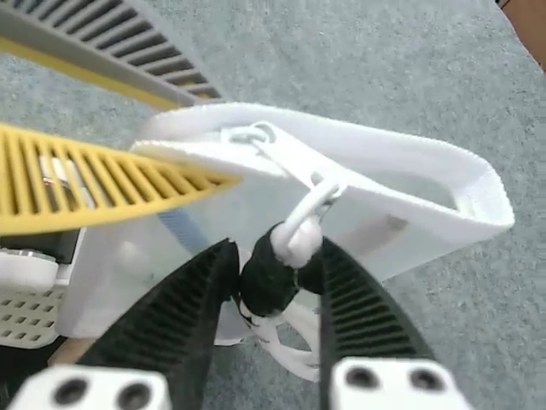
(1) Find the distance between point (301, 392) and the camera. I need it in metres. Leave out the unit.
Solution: 0.290
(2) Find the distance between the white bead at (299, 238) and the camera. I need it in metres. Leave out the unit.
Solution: 0.103
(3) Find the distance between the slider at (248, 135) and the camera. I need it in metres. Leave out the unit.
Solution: 0.103
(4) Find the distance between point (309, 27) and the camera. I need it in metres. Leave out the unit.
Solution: 0.411
